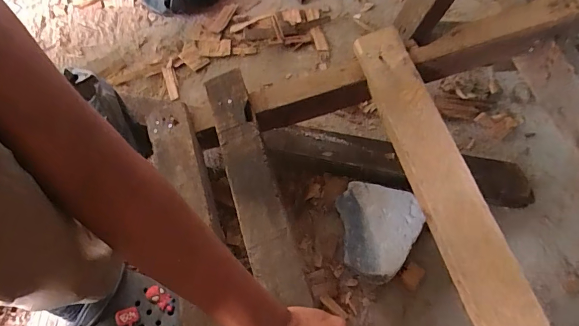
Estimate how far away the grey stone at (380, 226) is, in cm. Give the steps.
Endpoints: (378, 185), (378, 281)
Actual size ≈ 14.6 cm
Apparent size = 281 - 185 = 96 px
Focal length ≈ 380 px
Distance = focal length * actual size / apparent size = 380 * 14.6 / 96 = 57.8 cm
